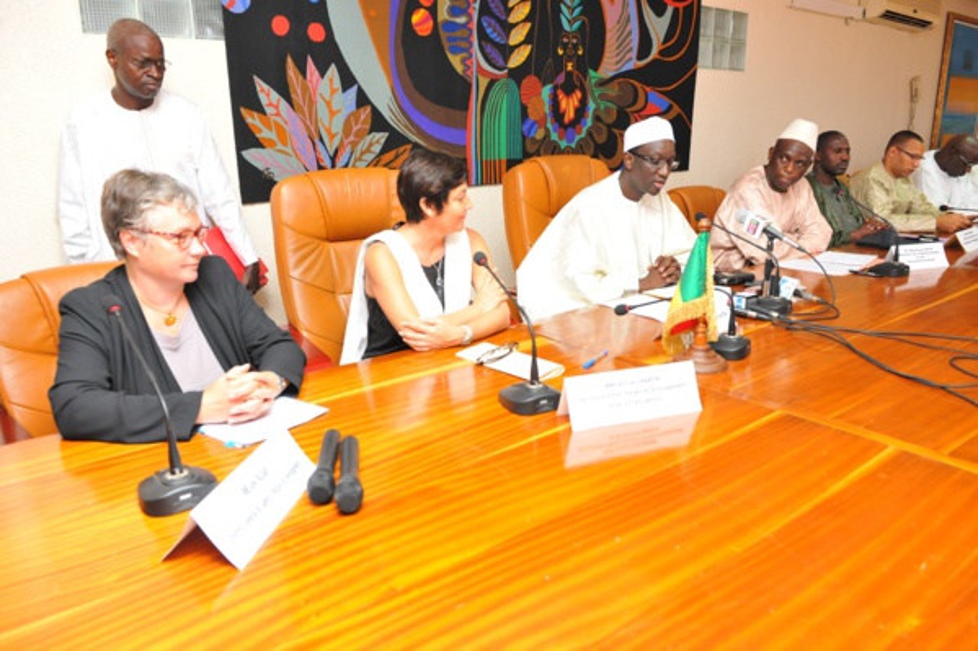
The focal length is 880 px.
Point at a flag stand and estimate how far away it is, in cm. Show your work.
Position in the image: (706, 296)
Endpoints: (699, 372), (701, 212)
Span in the image = sqrt((701 - 699)^2 + (372 - 212)^2) = 160 px
Real span: about 37.7 cm
Depth = focal length * real span / span in the image = 880 * 37.7 / 160 = 207.3 cm
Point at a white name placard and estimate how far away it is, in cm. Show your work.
Position in the image: (252, 500)
Endpoints: (165, 557), (299, 447)
Span in the image = sqrt((299 - 165)^2 + (557 - 447)^2) = 173 px
Real span: about 28.2 cm
Depth = focal length * real span / span in the image = 880 * 28.2 / 173 = 143.4 cm
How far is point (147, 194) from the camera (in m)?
1.947
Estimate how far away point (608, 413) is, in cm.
176.9
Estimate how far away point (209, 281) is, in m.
2.139
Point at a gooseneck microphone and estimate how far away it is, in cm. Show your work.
Position in the image: (178, 475)
Endpoints: (118, 297), (182, 511)
Span in the image = sqrt((182 - 118)^2 + (511 - 297)^2) = 223 px
Real span: about 38.0 cm
Depth = focal length * real span / span in the image = 880 * 38.0 / 223 = 150.0 cm
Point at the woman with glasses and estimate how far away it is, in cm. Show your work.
Position in the image: (164, 327)
Endpoints: (141, 173), (180, 438)
Span in the image = sqrt((180 - 141)^2 + (438 - 173)^2) = 268 px
Real span: about 59.5 cm
Depth = focal length * real span / span in the image = 880 * 59.5 / 268 = 195.4 cm
